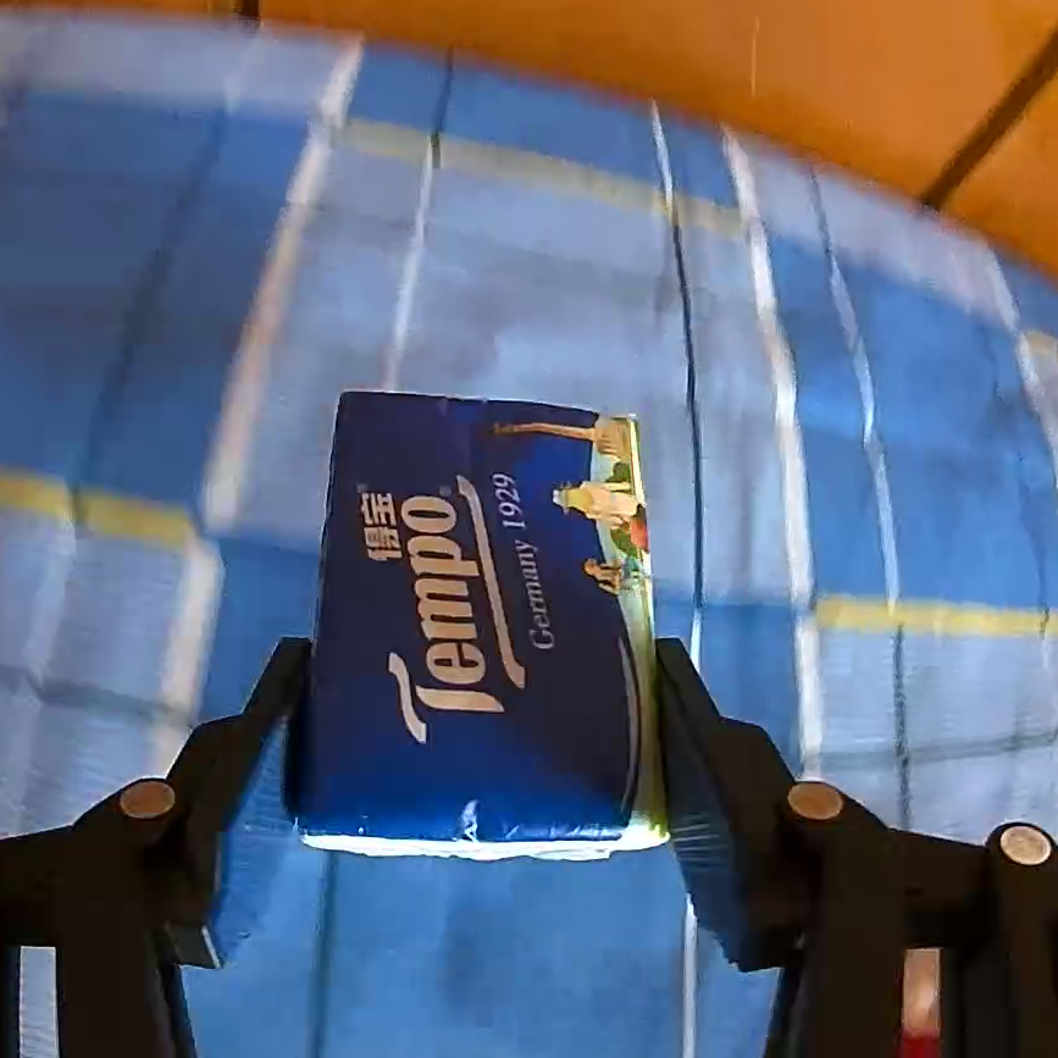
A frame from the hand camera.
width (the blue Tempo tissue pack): 4.8 centimeters.
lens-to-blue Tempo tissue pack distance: 9.8 centimeters.
